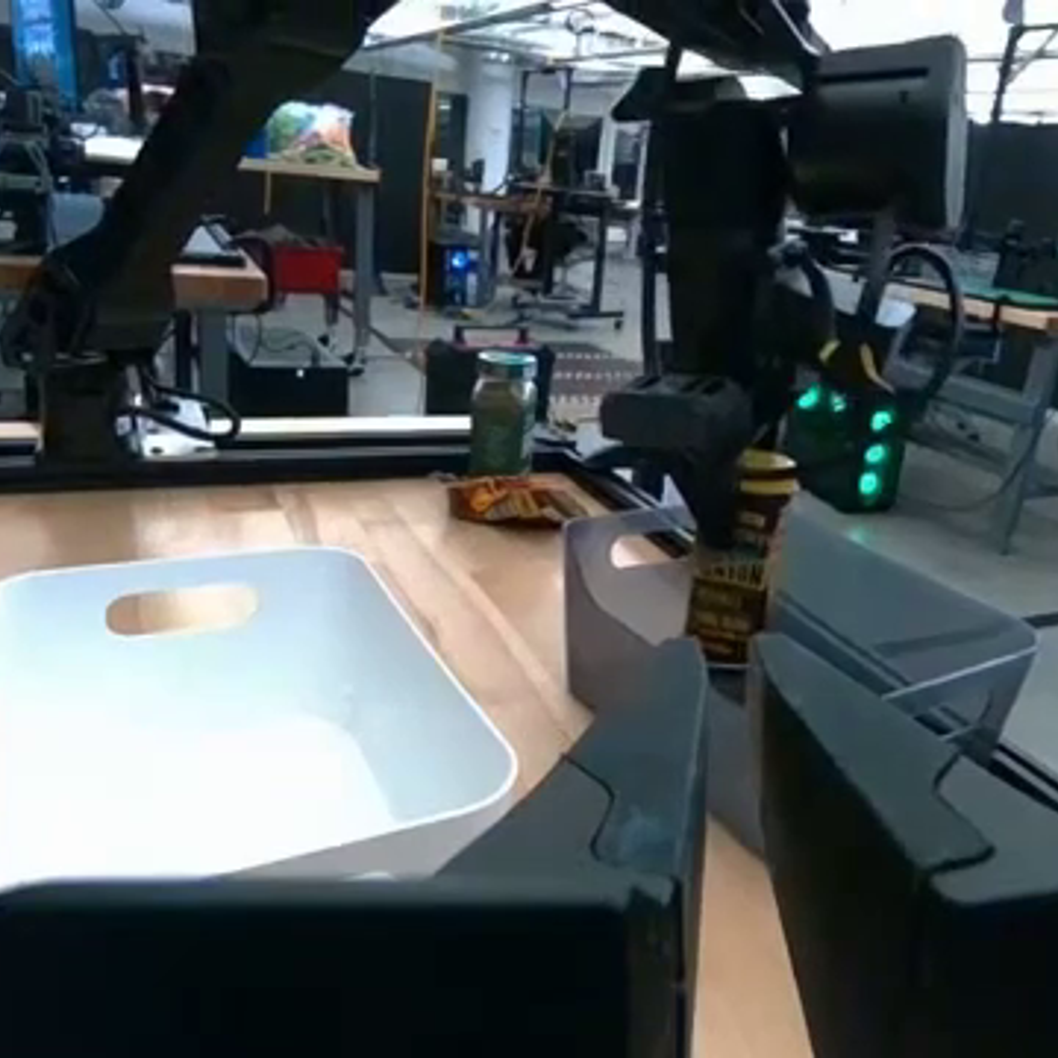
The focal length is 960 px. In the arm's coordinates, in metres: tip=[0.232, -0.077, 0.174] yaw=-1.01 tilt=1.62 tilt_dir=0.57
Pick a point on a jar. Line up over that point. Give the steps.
Jar: pixel (733, 568)
Where the gripper would land: below the picture
Gap right in the picture ≈ 0.062 m
Gap up in the picture ≈ 0.365 m
Picture right, in the arm's axes = (cos(yaw), sin(yaw)) = (cos(-1.01), sin(-1.01)) = (0.532, -0.847)
Picture up, in the arm's axes = (-sin(yaw), cos(yaw)) = (0.847, 0.532)
Move = gap right × picture right + gap up × picture up = 0.062 × (0.532, -0.847) + 0.365 × (0.847, 0.532) = (0.342, 0.142) m
Target = tip + move = (0.232, -0.077) + (0.342, 0.142) = (0.574, 0.065) m
Length of the move = √(0.342² + 0.142²) = 0.370 m
Lined up before the move (within 0.02 m)? 0.370 ≥ 0.02, so no
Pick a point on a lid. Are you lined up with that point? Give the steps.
Lid: pixel (756, 477)
Where the gripper would land: below the picture
Gap right in the picture ≈ 0.067 m
Gap up in the picture ≈ 0.368 m
Picture right, in the arm's axes = (cos(yaw), sin(yaw)) = (cos(-1.01), sin(-1.01)) = (0.532, -0.847)
Picture up, in the arm's axes = (-sin(yaw), cos(yaw)) = (0.847, 0.532)
Move = gap right × picture right + gap up × picture up = 0.067 × (0.532, -0.847) + 0.368 × (0.847, 0.532) = (0.347, 0.139) m
Target = tip + move = (0.232, -0.077) + (0.347, 0.139) = (0.579, 0.062) m
Length of the move = √(0.347² + 0.139²) = 0.374 m
Lined up (within 0.02 m)? 0.374 ≥ 0.02, so no
